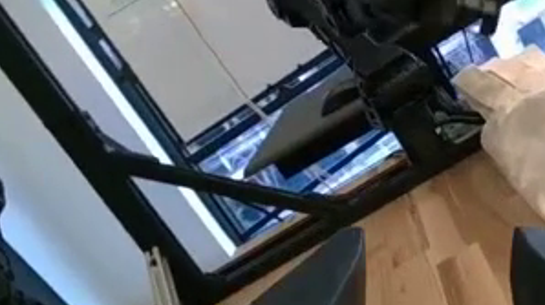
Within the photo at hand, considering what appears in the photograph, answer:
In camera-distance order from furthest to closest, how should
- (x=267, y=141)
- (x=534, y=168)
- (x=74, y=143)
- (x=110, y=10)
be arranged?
(x=110, y=10), (x=267, y=141), (x=74, y=143), (x=534, y=168)

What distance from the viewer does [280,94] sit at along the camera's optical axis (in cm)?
320.3

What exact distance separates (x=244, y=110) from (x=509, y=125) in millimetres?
2742

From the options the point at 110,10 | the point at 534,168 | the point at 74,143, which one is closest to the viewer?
the point at 534,168

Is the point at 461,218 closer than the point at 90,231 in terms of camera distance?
Yes

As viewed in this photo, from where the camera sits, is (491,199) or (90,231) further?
(90,231)

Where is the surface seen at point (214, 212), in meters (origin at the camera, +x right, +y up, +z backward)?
(-0.304, -0.342, -3.483)

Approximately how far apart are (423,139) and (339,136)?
1.363 ft

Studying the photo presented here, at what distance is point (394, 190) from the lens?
750 mm

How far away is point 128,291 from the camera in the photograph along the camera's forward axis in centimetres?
346.6

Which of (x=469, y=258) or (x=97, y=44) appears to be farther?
(x=97, y=44)

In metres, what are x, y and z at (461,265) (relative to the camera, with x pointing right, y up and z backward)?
(0.165, -0.100, -0.498)

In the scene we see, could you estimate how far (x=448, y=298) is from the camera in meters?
0.467

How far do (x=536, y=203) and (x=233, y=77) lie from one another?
285.2cm

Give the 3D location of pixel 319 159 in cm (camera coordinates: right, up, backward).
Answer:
(9.6, -1.4, -117.6)

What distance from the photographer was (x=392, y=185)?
29.47 inches

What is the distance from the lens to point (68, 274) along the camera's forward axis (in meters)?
3.382

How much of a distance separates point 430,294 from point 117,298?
3.185 meters

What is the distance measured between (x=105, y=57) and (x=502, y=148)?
3.061m

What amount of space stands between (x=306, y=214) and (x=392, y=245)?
0.603 feet

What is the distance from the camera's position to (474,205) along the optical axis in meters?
0.587

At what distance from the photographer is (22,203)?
3347 mm

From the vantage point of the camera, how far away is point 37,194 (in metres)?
3.358
